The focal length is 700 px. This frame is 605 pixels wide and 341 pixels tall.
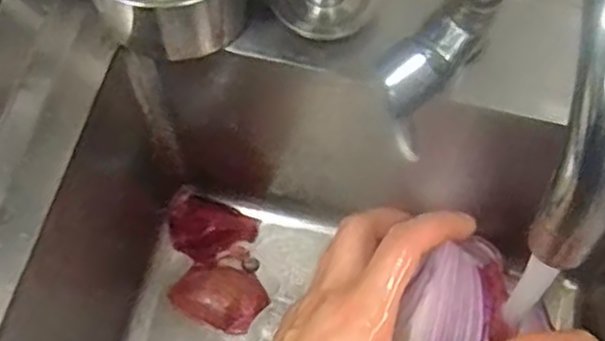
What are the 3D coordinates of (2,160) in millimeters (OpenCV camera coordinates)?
(-196, -6, 472)

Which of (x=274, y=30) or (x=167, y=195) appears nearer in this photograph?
(x=274, y=30)

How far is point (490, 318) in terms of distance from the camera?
310 mm

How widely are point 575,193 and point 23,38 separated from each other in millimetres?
413

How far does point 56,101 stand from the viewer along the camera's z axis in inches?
19.59

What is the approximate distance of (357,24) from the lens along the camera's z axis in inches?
20.97

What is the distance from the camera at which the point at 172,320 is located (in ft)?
2.31

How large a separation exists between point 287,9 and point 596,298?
416 millimetres

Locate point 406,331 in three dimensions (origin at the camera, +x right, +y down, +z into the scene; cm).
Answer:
(5.2, 8.0, 34.2)

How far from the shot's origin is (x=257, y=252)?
2.436 ft

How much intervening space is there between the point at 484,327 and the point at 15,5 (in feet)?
1.30

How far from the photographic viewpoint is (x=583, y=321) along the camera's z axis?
68.9 centimetres

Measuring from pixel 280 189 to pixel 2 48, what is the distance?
1.106ft

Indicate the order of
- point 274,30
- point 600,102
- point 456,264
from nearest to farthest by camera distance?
point 600,102 < point 456,264 < point 274,30

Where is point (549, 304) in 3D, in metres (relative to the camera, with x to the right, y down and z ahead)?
(0.256, 0.138, 0.710)

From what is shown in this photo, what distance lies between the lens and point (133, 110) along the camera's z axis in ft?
1.96

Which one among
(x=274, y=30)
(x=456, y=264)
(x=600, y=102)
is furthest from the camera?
(x=274, y=30)

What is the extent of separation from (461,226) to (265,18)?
0.27 metres

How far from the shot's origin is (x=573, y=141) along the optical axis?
217 millimetres

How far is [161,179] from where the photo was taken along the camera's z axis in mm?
698

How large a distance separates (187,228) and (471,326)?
1.553 ft

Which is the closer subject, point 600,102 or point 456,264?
point 600,102

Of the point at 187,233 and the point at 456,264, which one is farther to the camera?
the point at 187,233
